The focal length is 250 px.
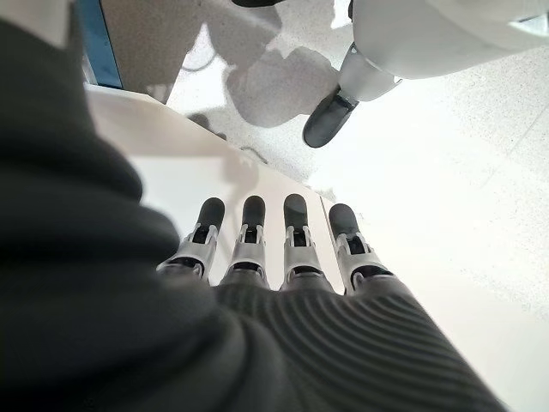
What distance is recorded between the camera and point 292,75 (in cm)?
53.5

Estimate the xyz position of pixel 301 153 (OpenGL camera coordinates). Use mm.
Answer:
(109, 119, -568)

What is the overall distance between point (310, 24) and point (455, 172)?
0.416 meters

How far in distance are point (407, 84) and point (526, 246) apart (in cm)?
42.1

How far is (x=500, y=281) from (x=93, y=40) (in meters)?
0.874

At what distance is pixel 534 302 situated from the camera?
1.760 ft

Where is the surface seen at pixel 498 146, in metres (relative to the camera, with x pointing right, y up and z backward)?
(0.486, 0.119, -0.502)

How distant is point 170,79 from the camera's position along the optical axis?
57.7cm

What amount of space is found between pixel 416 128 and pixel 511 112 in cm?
17.2

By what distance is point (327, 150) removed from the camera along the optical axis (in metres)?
0.558

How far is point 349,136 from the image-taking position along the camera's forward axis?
54.5 cm

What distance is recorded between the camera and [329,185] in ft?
1.884

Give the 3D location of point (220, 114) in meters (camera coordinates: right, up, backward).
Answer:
(-0.070, 0.207, -0.577)

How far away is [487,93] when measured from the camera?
485 millimetres

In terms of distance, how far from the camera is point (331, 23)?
1.636 feet

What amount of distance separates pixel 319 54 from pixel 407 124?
0.743 ft

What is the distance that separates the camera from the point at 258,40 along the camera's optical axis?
52.9 centimetres

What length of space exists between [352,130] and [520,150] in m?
0.324
